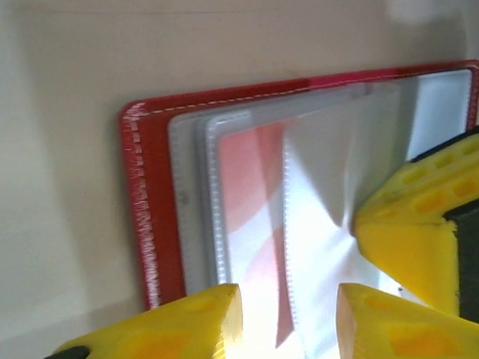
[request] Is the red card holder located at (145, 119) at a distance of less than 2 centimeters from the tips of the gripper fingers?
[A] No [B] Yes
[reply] A
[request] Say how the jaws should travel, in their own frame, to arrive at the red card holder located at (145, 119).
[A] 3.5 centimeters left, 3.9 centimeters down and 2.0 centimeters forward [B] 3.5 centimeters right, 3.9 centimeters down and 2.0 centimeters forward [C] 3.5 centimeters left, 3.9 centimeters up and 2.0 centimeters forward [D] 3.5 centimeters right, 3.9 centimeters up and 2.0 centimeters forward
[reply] C
